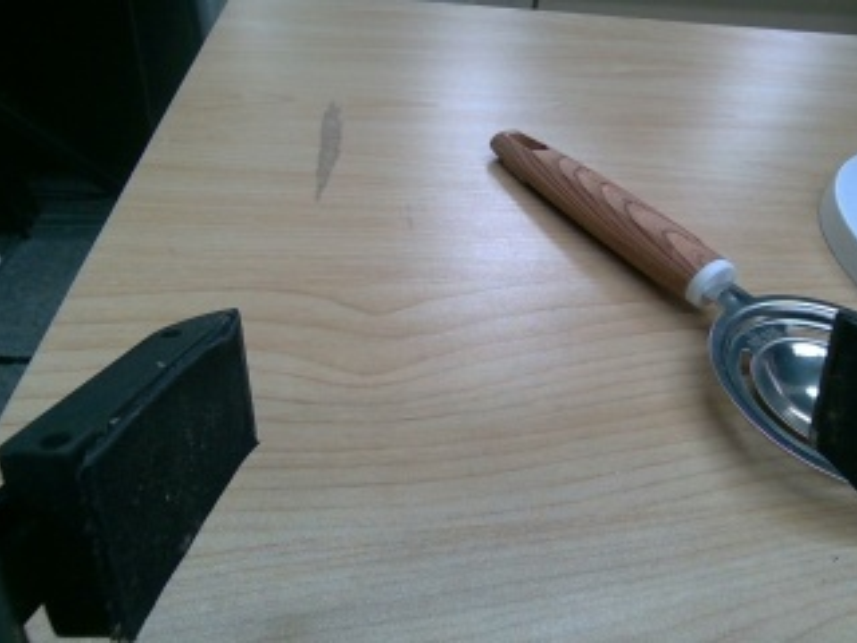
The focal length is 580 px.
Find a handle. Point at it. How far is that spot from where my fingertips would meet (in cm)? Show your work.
Where the fingertips would meet: at (523, 331), depth ≈ 11.2 cm
Handle: at (638, 234), depth ≈ 19.8 cm
Ahead = object depth - fingertip depth = 19.8 - 11.2 = 8.6 cm
Right of the fingertips ≈ 4.7 cm
Down from the fingertips ≈ -3.2 cm
Straight-line distance = √(ahead² + right² + down²) = √(8.6² + 4.7² + (-3.2)²) = 10.3 cm
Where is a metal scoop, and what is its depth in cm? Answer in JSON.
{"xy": [769, 338], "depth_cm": 17.3}
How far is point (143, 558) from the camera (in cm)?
6.6
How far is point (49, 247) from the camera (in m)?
1.074
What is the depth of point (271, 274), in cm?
18.8
